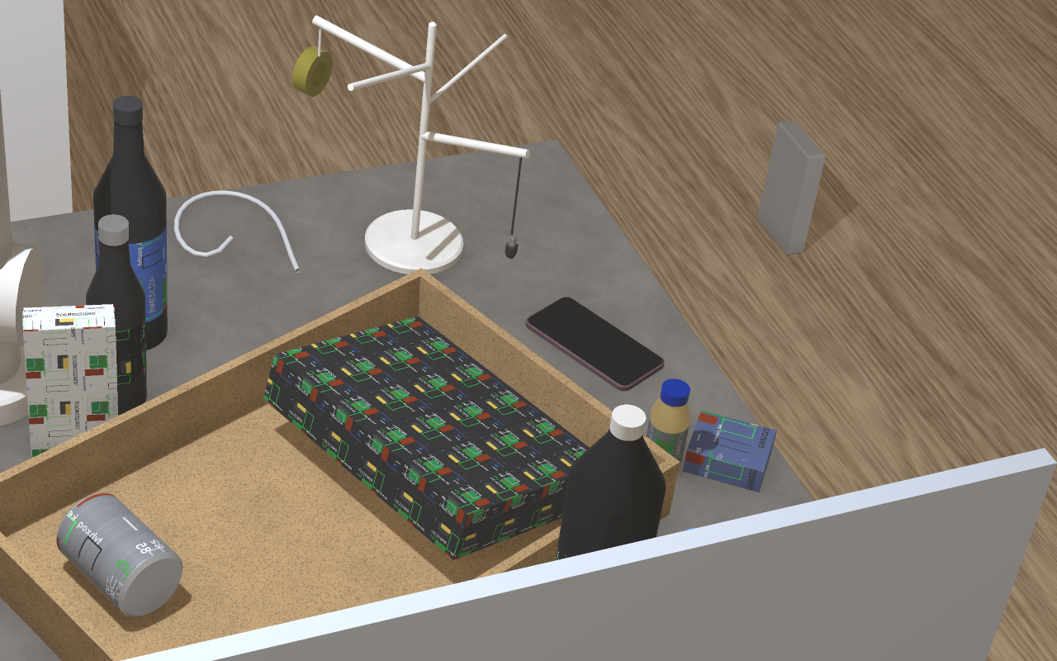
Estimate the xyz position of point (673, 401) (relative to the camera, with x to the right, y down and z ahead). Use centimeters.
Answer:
(15.0, 7.3, 215.0)

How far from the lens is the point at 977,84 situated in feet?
14.802

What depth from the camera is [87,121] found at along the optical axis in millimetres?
4060

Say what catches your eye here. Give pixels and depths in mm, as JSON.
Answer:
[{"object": "box", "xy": [428, 432], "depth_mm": 2094}, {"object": "can", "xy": [119, 554], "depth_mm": 1948}]

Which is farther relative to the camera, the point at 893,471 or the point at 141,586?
the point at 893,471

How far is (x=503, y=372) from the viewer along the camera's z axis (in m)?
2.273

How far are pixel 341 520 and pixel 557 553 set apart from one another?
0.295 meters

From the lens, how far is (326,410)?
210.2 centimetres

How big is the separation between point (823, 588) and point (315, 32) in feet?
9.296

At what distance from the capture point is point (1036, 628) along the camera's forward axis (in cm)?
325.9

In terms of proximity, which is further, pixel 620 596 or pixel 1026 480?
pixel 1026 480

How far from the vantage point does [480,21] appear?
177.17 inches

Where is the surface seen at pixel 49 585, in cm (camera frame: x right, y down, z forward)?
(-44.0, 23.4, 190.6)

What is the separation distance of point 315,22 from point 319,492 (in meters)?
0.571

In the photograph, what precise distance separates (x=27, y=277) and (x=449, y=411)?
1.476 feet

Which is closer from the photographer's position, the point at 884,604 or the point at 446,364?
the point at 884,604

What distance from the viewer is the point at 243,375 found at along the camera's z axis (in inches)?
85.99

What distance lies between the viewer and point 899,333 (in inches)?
149.77
